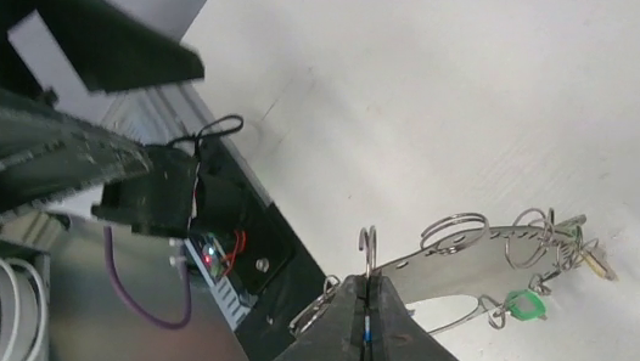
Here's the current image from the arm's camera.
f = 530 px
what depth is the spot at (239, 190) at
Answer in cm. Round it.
approx. 57 cm

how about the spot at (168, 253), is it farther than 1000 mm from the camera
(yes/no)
no

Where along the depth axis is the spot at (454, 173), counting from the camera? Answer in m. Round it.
approx. 0.43 m

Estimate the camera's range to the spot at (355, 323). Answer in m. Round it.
approx. 0.10 m

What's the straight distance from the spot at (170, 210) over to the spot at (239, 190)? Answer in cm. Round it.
approx. 10 cm

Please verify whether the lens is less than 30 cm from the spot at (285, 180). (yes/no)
no

